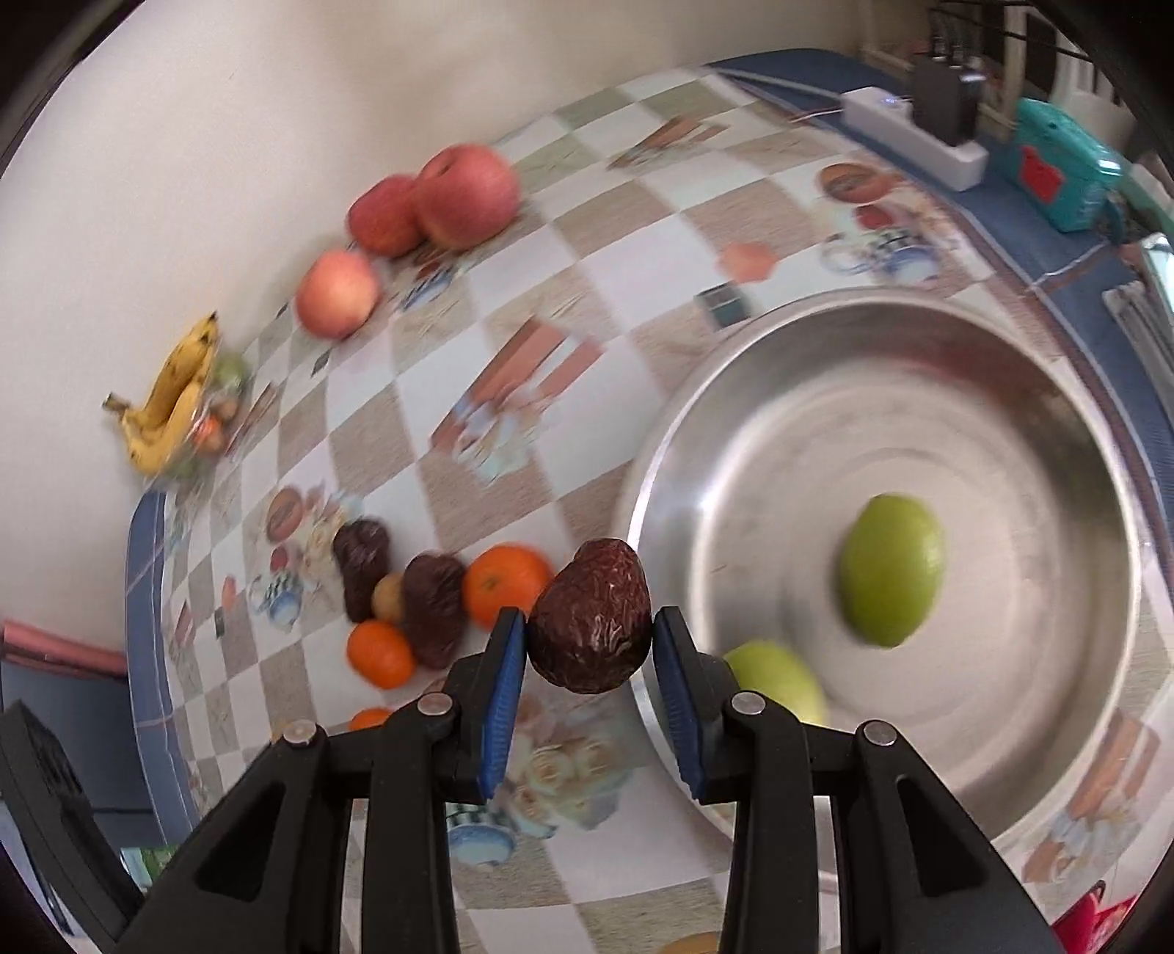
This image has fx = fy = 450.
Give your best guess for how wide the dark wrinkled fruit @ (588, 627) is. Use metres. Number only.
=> 0.039
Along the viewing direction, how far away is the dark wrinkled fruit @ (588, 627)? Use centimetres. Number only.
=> 10.8
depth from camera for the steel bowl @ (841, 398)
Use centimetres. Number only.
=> 16.8
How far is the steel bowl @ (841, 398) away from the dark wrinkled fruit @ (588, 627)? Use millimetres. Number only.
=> 146
